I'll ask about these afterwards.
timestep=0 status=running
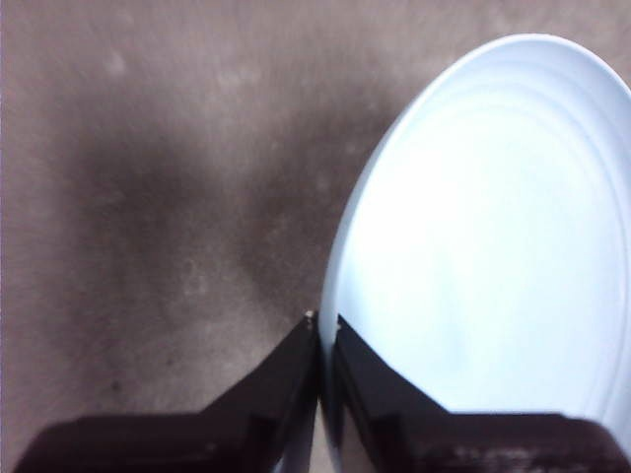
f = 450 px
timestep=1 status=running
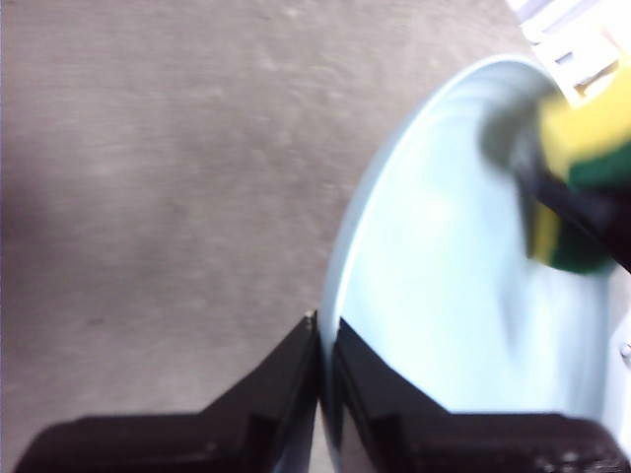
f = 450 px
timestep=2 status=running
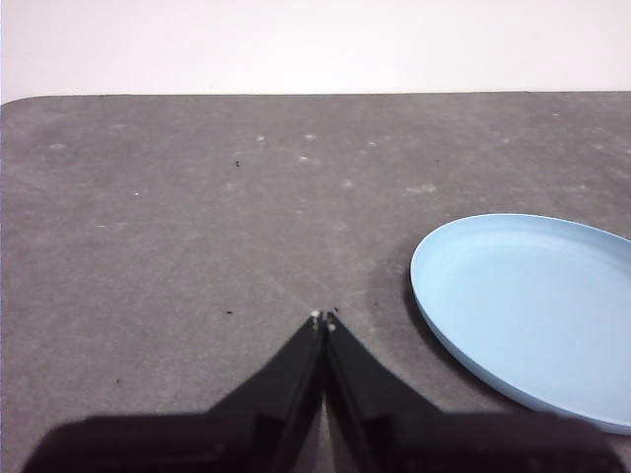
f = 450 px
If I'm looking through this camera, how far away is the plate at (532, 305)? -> 31.3cm.
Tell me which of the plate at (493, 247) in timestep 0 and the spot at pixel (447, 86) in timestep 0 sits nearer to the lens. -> The spot at pixel (447, 86) in timestep 0.
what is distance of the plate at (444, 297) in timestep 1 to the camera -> 18.0cm.
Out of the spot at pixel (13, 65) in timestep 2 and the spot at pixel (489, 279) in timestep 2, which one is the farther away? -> The spot at pixel (13, 65) in timestep 2.
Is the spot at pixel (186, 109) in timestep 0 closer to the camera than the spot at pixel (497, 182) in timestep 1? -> No.
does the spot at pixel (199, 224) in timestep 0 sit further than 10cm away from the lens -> Yes.
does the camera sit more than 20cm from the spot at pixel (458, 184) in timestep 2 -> Yes.
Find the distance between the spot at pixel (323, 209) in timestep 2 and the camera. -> 42.0cm.
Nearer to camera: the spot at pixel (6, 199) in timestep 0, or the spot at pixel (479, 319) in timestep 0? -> The spot at pixel (479, 319) in timestep 0.
